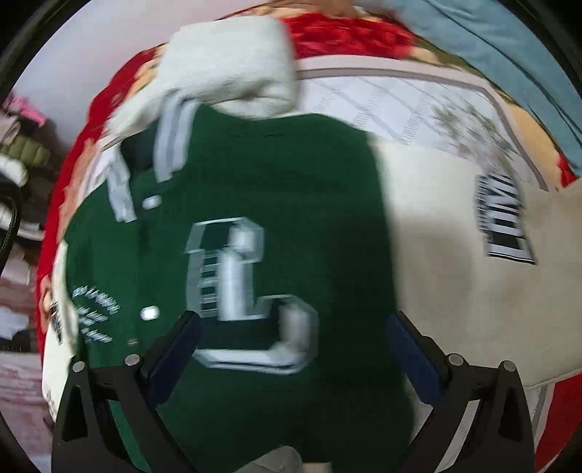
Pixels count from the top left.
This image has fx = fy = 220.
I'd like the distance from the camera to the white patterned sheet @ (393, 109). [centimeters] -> 21.9
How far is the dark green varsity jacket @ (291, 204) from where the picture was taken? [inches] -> 7.9
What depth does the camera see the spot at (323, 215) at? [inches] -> 7.7
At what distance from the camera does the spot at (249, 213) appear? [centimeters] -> 20.3
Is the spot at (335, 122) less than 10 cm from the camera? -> No
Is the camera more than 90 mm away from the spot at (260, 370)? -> Yes
